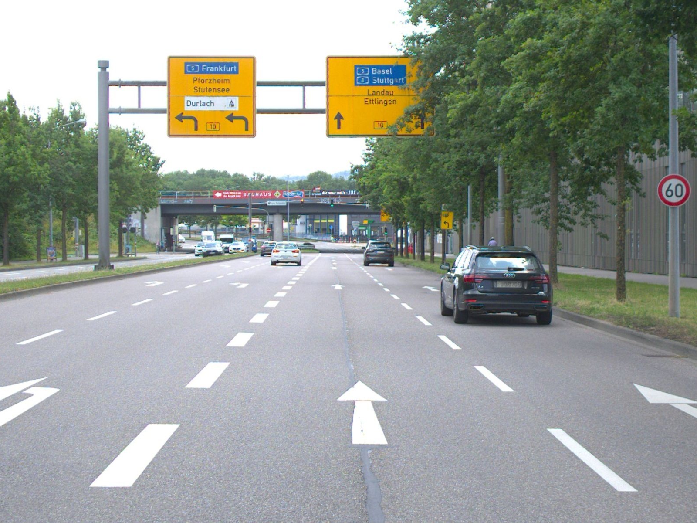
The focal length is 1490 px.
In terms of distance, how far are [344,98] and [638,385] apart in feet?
129

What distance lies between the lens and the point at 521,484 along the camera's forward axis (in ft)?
30.3

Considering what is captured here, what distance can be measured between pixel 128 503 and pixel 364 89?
46.8 metres

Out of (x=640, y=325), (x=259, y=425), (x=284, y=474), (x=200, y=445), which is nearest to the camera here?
(x=284, y=474)

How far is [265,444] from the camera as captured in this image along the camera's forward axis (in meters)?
10.9

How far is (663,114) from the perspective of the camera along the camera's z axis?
106ft

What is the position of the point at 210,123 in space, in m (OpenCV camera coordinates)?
(-5.06, -5.02, 54.66)

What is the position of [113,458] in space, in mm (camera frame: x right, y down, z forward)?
(-1586, 1319, 10055)

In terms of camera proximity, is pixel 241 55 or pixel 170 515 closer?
pixel 170 515

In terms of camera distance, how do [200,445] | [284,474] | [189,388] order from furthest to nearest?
[189,388], [200,445], [284,474]

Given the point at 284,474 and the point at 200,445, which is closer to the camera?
the point at 284,474

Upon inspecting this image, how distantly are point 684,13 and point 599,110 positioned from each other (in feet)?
31.3

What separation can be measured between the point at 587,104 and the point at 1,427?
861 inches

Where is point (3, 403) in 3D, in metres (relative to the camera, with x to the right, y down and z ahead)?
(-3.08, 1.26, 13.32)

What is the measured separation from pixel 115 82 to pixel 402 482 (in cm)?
4699

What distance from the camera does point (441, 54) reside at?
48.0 metres

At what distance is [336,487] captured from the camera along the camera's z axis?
29.8 ft

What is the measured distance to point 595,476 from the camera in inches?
379

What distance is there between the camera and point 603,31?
3194 centimetres

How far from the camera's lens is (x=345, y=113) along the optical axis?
2149 inches

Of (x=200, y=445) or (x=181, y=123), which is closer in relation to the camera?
(x=200, y=445)

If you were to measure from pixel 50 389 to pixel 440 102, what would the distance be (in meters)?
41.2

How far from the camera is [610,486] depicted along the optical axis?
30.2 feet
